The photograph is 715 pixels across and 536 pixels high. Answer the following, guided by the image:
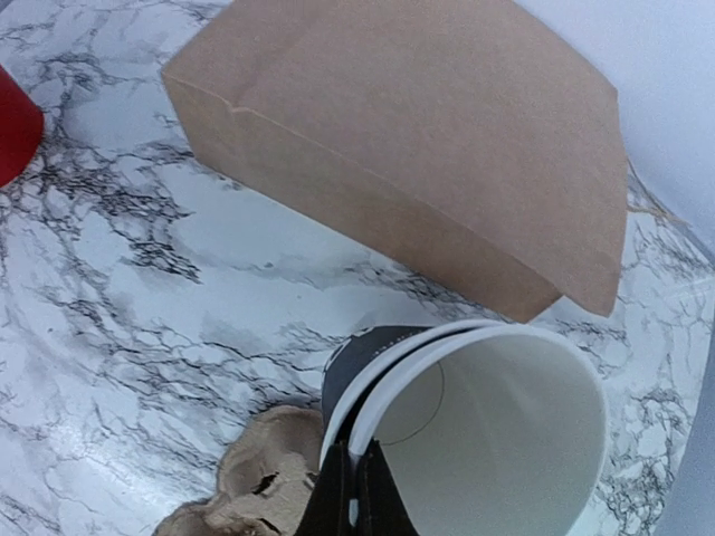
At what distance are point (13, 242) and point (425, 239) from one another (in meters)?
0.365

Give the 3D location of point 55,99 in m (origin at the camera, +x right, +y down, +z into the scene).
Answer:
(-0.312, -0.175, 0.301)

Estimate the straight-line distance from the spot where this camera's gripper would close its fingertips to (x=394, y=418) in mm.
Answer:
90

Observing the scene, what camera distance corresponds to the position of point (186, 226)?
0.290 m

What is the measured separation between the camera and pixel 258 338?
27.8 cm

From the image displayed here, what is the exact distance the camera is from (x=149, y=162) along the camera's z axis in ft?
0.979

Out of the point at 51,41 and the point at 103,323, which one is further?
the point at 51,41

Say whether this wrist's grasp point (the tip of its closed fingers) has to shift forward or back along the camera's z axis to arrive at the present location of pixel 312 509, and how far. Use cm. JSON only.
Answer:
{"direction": "back", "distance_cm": 3.0}

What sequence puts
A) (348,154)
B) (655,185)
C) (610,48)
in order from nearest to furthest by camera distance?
(348,154) < (610,48) < (655,185)

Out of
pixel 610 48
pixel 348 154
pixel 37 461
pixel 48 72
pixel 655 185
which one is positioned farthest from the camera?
pixel 655 185

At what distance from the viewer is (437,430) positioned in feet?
0.545

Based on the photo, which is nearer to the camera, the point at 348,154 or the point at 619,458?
the point at 348,154

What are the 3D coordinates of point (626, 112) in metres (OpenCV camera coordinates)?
(0.298, -0.164, 0.318)

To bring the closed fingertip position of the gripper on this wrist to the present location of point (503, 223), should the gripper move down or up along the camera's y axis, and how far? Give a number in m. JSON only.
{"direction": "up", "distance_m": 0.074}

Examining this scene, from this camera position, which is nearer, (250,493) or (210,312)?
(250,493)

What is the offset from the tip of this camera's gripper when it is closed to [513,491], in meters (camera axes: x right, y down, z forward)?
(0.060, 0.033, 0.024)

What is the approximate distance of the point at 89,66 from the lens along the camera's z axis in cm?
31.5

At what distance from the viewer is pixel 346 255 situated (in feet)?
0.989

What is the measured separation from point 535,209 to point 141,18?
1.475ft

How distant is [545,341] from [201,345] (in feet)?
0.800

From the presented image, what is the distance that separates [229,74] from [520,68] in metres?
0.199

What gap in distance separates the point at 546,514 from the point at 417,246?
0.203 metres

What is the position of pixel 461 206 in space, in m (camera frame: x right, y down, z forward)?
(0.059, -0.031, 0.195)

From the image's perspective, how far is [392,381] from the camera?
86mm

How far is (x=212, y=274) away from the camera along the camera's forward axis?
28.4 centimetres

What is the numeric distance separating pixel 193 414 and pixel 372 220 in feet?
0.641

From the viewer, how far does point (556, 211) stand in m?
0.206
